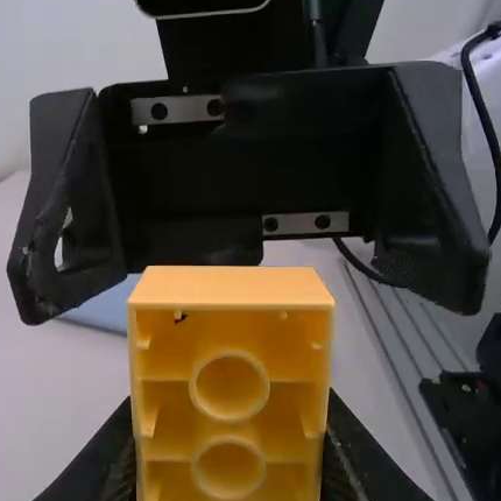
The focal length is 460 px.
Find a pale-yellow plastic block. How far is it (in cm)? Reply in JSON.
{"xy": [230, 343], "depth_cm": 7.9}
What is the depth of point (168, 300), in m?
0.077
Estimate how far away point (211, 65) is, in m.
0.158
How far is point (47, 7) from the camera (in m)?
0.793
